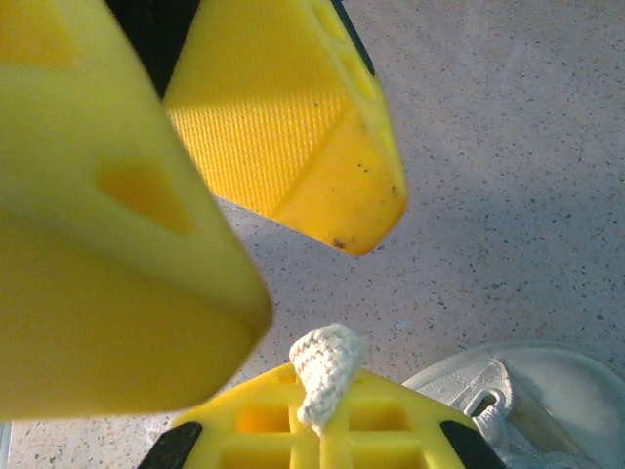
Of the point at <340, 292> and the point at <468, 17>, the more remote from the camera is the point at <468, 17>.
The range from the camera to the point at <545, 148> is 32 centimetres.
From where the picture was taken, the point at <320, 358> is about 7 centimetres away.
